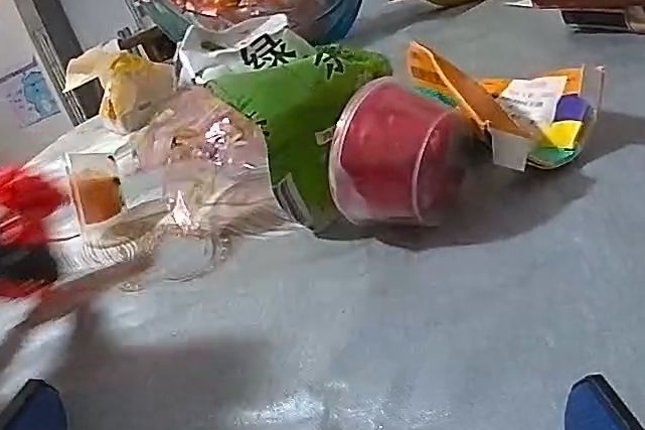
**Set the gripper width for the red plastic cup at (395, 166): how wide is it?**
approx. 49 mm

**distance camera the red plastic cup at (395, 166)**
approx. 206 mm

